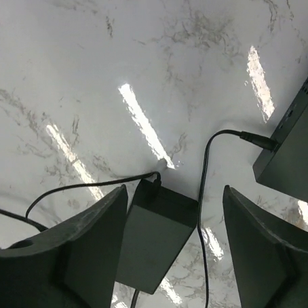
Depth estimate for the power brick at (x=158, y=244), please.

0.232 metres.

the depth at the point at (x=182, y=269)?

0.295 metres.

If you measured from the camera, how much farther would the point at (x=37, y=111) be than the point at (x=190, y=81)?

0.038 metres.

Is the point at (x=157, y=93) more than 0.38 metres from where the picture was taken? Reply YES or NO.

NO.

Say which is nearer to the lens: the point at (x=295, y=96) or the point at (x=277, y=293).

The point at (x=277, y=293).

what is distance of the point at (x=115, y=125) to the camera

0.227 metres.

